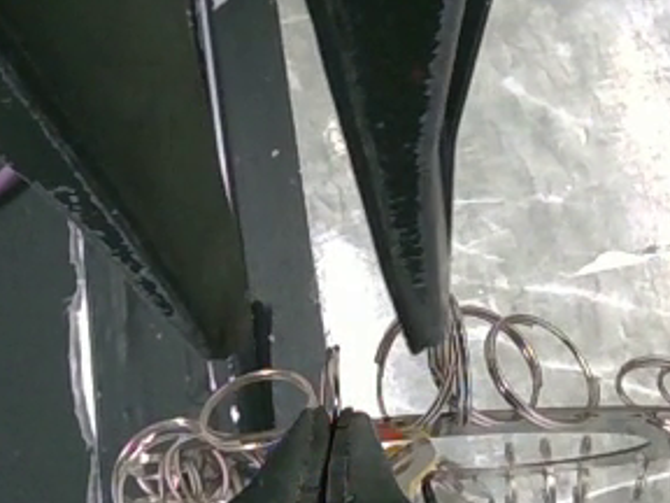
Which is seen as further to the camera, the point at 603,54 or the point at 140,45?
the point at 603,54

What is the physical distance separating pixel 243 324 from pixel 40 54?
0.060 metres

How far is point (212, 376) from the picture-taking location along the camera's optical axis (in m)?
0.370

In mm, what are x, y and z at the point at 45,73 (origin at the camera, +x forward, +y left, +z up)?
(97, 30, 18)

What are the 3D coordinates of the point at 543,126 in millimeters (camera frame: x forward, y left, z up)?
(366, -83, 49)

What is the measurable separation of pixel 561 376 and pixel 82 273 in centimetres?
20.7

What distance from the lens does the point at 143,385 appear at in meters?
0.376

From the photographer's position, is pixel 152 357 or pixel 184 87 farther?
pixel 152 357

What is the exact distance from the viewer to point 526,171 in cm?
36.2

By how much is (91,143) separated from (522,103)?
29.0 centimetres

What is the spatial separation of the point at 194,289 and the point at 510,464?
0.223m

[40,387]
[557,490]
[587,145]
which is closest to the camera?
[557,490]

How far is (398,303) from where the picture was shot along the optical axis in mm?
124

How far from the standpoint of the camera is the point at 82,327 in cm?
39.2

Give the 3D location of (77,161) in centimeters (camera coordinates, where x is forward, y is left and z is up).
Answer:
(10.5, 2.9, 1.0)

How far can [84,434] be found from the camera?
0.375m

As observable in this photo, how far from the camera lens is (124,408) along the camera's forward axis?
0.374 meters

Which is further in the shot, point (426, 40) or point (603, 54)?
point (603, 54)

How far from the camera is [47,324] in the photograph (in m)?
0.396

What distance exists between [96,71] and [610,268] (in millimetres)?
268

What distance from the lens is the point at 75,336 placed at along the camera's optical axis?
0.391 m

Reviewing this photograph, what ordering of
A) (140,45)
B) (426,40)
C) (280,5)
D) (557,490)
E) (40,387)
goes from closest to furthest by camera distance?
(426,40), (140,45), (557,490), (40,387), (280,5)

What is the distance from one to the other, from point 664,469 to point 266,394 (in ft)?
0.503
